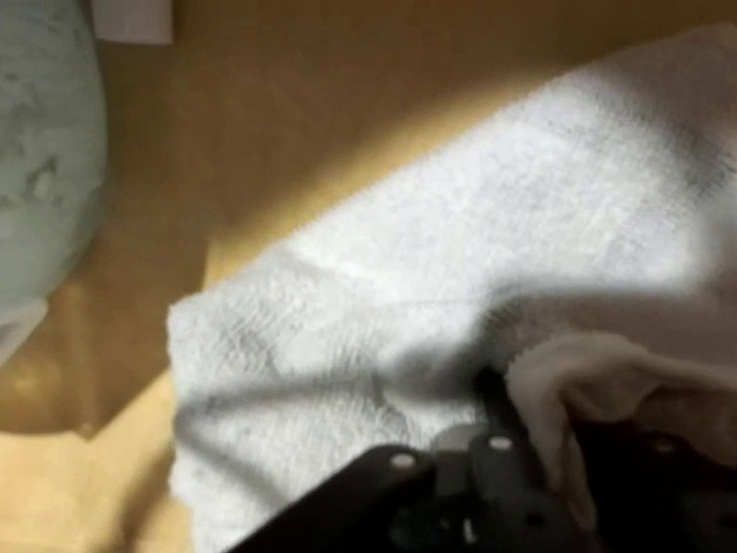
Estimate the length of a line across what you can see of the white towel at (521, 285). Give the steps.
Actual span ≈ 7.8 cm
Edges: (481, 123), (562, 447)
Span in pixels = √((562 − 481)² + (447 − 123)²) = 334 px
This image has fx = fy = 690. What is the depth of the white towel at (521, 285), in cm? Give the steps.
Distance = focal length × actual span ÷ span in pixels = 690 × 7.8 ÷ 334 = 16.1 cm
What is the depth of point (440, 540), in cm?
12.2
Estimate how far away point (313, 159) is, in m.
0.186
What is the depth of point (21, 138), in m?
0.140
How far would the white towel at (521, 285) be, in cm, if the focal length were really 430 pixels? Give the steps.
Distance = focal length × actual span ÷ span in pixels = 430 × 7.8 ÷ 334 = 10.0 cm
